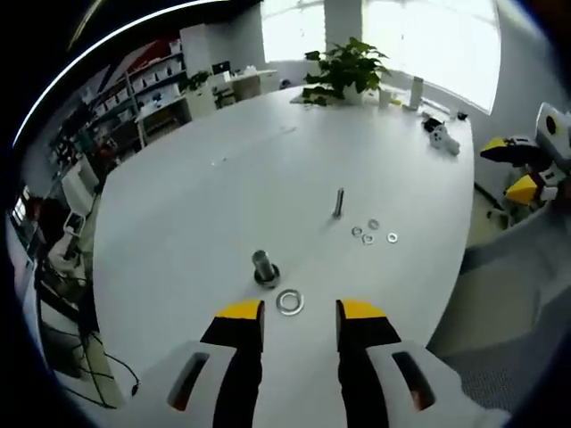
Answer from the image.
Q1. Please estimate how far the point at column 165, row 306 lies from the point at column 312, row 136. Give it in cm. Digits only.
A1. 55.5

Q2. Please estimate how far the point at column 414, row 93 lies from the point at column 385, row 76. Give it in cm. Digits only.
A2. 151.9

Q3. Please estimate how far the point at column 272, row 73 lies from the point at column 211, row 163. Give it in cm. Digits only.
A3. 298.2

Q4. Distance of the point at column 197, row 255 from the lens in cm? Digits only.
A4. 28.2

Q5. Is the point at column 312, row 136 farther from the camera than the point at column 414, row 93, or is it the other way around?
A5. point at column 414, row 93

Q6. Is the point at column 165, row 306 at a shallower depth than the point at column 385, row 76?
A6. yes

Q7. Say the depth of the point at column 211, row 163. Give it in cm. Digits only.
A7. 46.9

